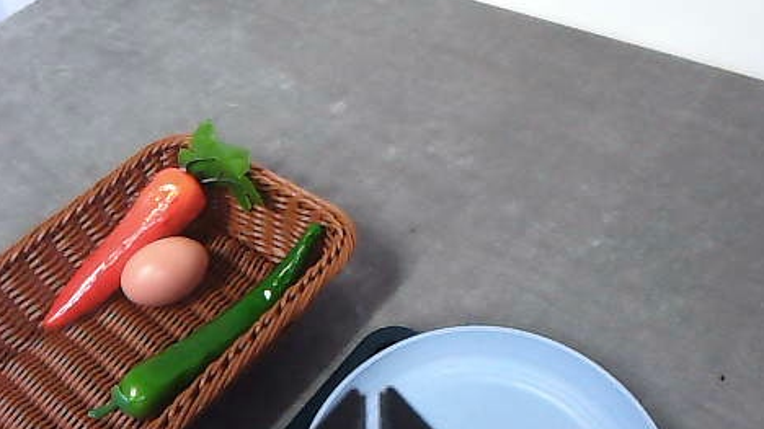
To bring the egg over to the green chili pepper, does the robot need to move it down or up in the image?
down
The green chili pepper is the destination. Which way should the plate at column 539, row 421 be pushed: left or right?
left
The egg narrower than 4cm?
no
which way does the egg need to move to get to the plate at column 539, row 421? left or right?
right
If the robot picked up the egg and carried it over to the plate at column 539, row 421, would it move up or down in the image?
down
